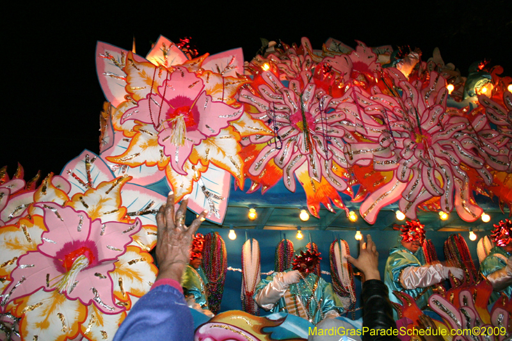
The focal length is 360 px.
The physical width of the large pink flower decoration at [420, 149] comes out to 1.03 m.
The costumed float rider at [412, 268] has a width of 0.63 m.
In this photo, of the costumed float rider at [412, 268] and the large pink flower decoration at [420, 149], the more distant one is the costumed float rider.
